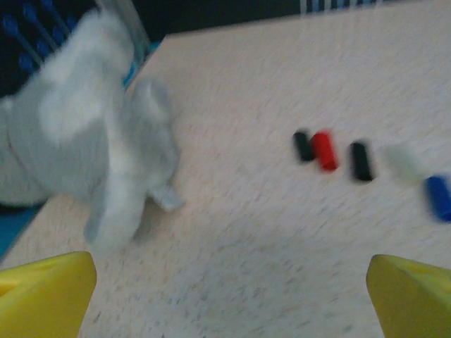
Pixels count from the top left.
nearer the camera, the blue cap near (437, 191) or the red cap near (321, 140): blue cap
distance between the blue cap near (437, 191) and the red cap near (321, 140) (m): 0.09
